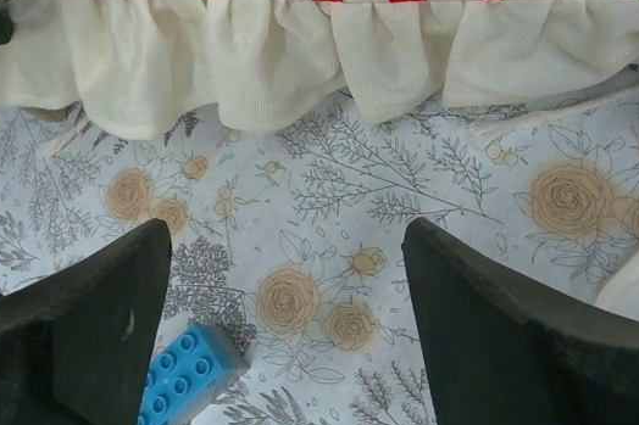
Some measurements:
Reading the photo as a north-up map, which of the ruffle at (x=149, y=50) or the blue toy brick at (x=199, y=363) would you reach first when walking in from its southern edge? The blue toy brick
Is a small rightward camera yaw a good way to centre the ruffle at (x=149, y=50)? No
